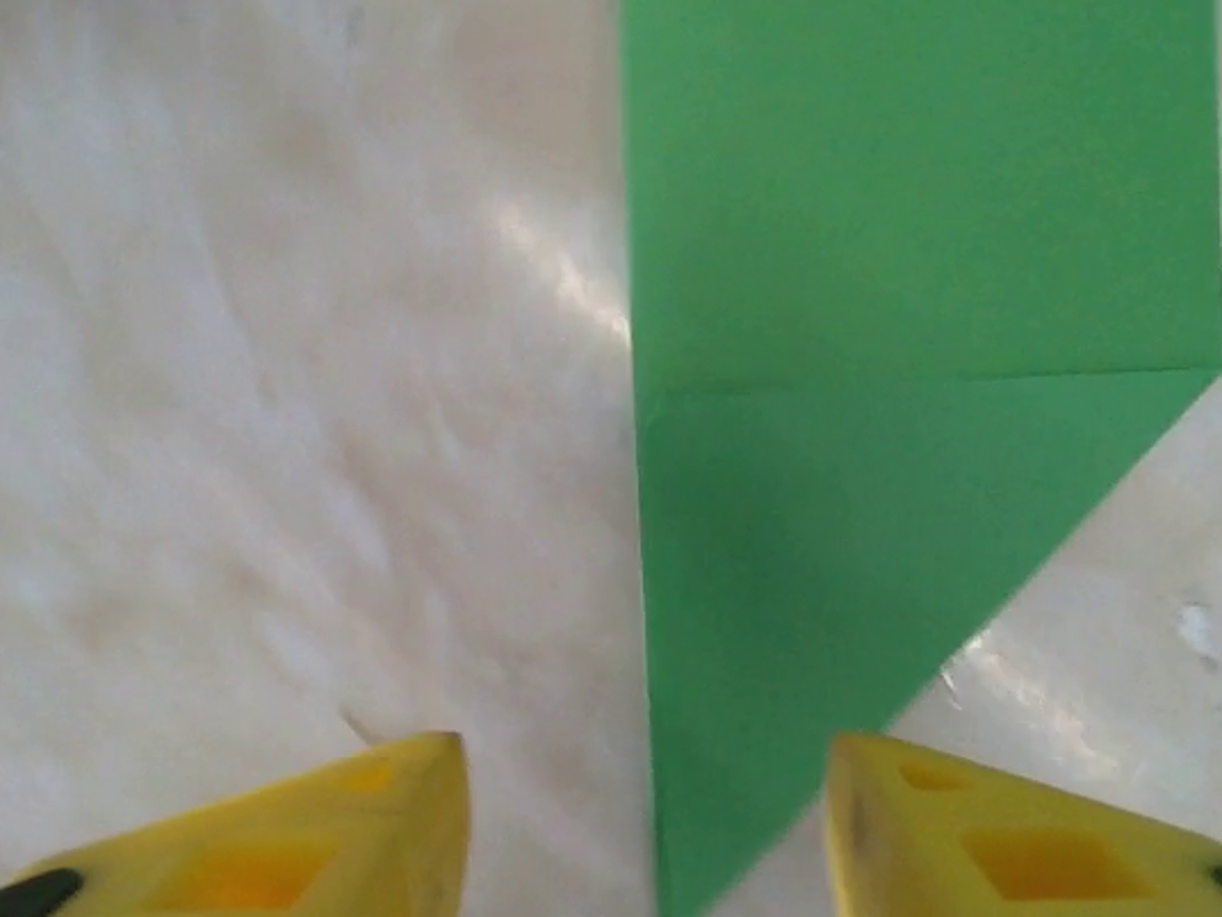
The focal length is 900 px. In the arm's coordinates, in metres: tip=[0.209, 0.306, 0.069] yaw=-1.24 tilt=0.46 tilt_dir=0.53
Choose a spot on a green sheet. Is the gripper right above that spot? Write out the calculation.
Green sheet: at (924, 179)
Spot straight below the gripper: (680, 642)
Error right in the picture ≈ 0.041 m
Error up in the picture ≈ 0.078 m
Picture right, in the arm's axes = (cos(yaw), sin(yaw)) = (cos(-1.24), sin(-1.24)) = (0.325, -0.946)
Picture up, in the arm's axes = (-sin(yaw), cos(yaw)) = (0.946, 0.325)
Move = error right × picture right + error up × picture up = 0.041 × (0.325, -0.946) + 0.078 × (0.946, 0.325) = (0.087, -0.013) m
New position = tip + move = (0.209, 0.306) + (0.087, -0.013) = (0.296, 0.293) m
Distance to move = √(0.087² + (-0.013)²) = 0.088 m
Lined up (within 0.02 m)? 0.088 ≥ 0.02, so no
